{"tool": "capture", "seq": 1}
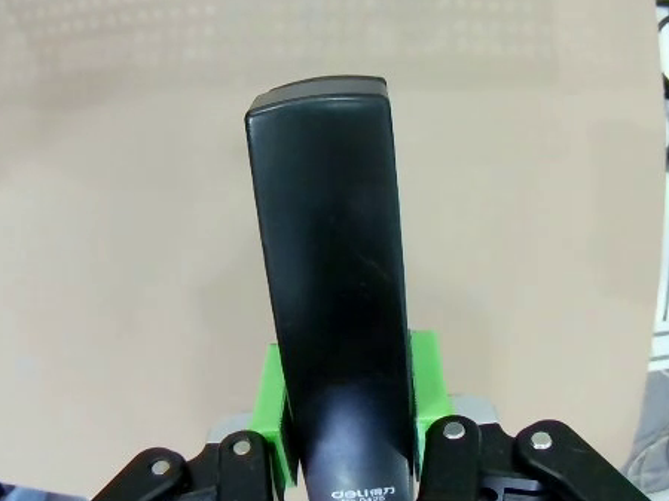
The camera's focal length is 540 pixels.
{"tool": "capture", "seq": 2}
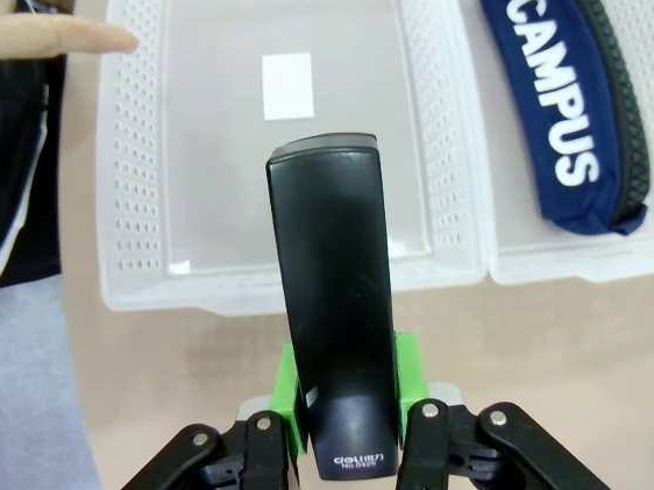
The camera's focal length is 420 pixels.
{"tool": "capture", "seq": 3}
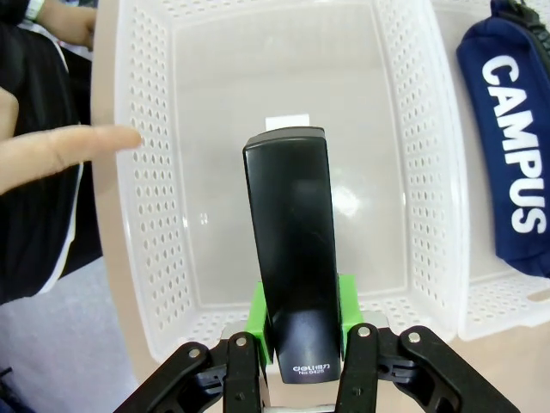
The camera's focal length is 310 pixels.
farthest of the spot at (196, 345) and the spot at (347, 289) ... The spot at (347, 289).
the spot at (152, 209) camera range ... 214 mm.
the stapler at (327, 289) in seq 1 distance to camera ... 107 mm.
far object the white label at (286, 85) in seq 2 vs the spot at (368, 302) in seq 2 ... The white label at (286, 85) in seq 2.
